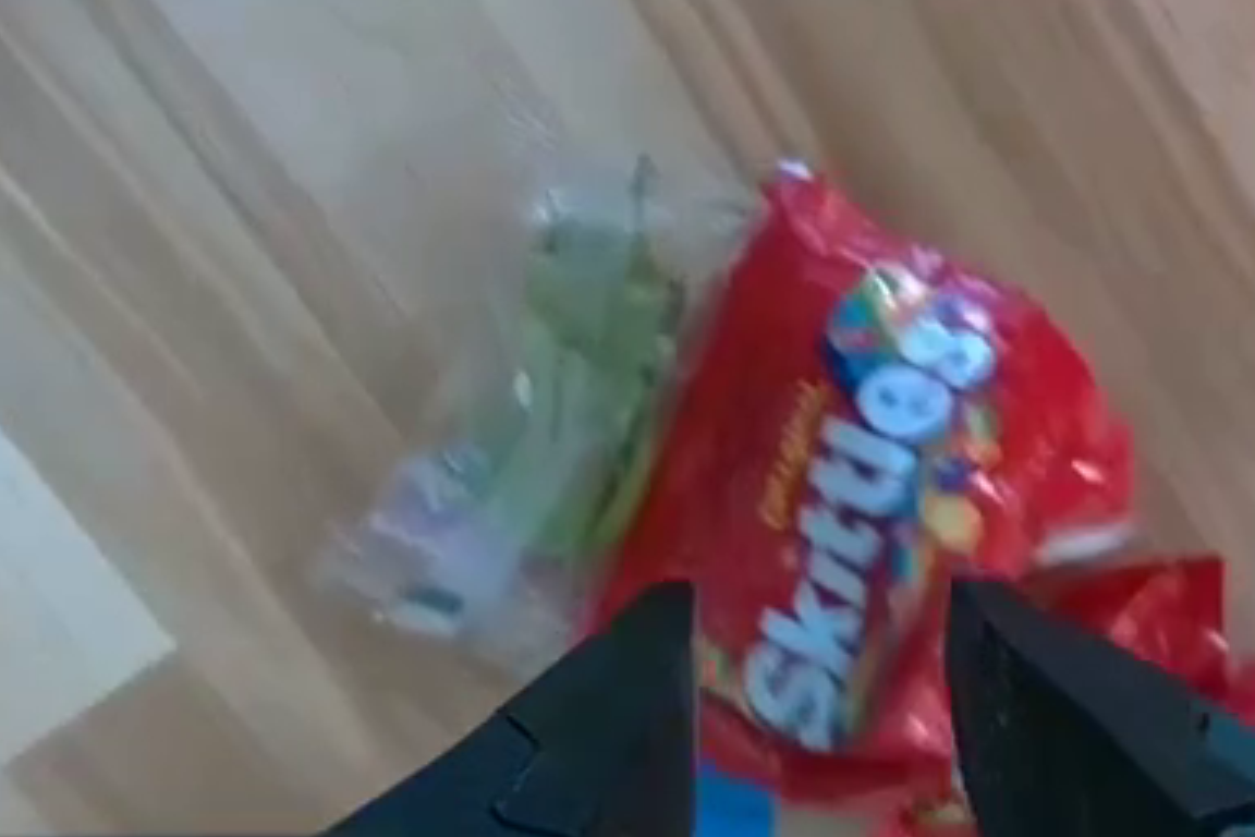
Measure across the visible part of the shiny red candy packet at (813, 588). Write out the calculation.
Real size ≈ 7.2 cm
Endpoints: (716, 763), (988, 277)
Apparent size = √((988 - 716)² + (763 - 277)²) = 557 px
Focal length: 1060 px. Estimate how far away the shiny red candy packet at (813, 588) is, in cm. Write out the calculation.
Distance from the camera = focal length · real size / apparent size = 1060 · 7.2 / 557 = 13.7 cm
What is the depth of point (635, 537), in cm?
14.7
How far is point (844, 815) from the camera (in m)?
0.163
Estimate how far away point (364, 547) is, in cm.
15.1
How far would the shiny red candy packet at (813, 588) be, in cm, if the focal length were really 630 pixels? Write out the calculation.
Distance from the camera = focal length · real size / apparent size = 630 · 7.2 / 557 = 8.1 cm
